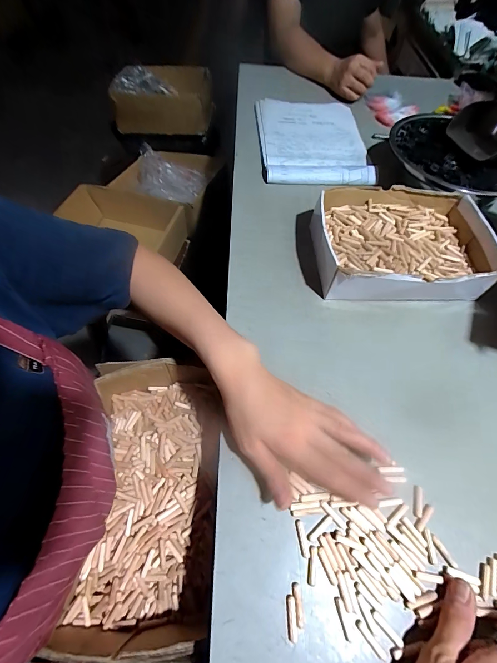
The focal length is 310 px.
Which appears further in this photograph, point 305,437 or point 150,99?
point 150,99

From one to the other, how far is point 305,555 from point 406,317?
0.320 metres

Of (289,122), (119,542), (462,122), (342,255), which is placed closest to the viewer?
(119,542)

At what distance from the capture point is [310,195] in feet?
1.844

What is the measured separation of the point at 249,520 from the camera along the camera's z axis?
30.6 cm

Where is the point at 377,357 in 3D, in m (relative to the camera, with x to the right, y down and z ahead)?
(0.170, 0.034, 0.413)

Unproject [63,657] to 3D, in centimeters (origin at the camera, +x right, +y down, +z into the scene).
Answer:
(-17.3, 30.3, 29.3)

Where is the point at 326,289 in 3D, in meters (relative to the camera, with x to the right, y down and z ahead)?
(0.107, -0.058, 0.435)

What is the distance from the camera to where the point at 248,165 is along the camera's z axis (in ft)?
1.936

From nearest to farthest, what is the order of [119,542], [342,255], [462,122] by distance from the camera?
[119,542], [342,255], [462,122]

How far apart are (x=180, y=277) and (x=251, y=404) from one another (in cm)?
18.4

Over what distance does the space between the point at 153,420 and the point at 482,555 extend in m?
0.390

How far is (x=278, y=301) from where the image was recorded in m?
0.444

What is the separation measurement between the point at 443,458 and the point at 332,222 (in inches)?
13.95

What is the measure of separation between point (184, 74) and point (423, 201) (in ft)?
3.105

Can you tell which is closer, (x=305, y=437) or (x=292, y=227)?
(x=305, y=437)

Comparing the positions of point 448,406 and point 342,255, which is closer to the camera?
point 448,406

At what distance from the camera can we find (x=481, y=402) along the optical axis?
1.256ft

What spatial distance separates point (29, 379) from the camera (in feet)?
0.771

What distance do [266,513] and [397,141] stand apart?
0.631 m

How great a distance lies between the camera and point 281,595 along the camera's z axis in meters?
0.275

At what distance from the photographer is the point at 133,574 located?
0.350m

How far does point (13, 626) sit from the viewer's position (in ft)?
0.653
